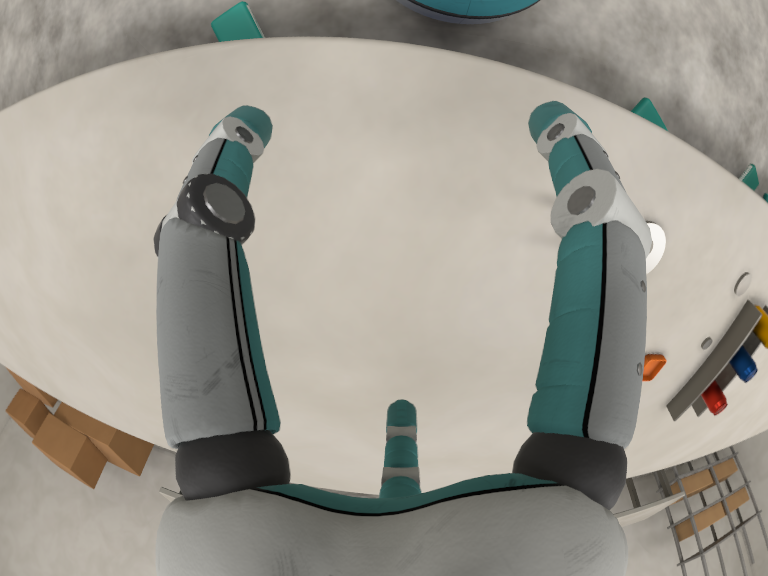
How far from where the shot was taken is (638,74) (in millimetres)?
818

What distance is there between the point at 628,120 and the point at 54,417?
4133 mm

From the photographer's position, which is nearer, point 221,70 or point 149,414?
point 221,70

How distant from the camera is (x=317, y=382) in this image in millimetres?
554

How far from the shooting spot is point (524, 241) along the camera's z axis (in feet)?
1.238

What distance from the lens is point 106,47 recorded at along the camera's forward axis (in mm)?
790

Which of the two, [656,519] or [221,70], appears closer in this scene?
[221,70]

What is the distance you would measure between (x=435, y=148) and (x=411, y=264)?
146 mm

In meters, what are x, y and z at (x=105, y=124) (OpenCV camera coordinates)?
(-0.376, -0.221, 0.292)

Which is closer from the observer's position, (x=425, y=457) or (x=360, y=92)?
(x=360, y=92)

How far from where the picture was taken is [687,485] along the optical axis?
2.071 meters

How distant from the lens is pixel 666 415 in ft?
2.102

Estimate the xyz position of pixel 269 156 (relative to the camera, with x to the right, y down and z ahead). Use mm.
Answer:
(-127, -146, 331)

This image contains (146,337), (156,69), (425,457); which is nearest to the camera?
(156,69)

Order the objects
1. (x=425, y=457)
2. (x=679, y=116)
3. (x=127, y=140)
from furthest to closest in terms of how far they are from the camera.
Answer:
(x=679, y=116), (x=425, y=457), (x=127, y=140)

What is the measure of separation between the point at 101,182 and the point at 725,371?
1373 millimetres

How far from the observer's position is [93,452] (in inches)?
79.51

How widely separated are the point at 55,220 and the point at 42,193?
5.9 cm

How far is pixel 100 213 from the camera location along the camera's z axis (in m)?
0.371

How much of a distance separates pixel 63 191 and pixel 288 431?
0.665 m

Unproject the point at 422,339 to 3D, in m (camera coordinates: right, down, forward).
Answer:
(0.057, 0.076, 0.480)

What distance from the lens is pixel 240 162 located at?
0.073 metres

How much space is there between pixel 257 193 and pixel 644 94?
145.1cm
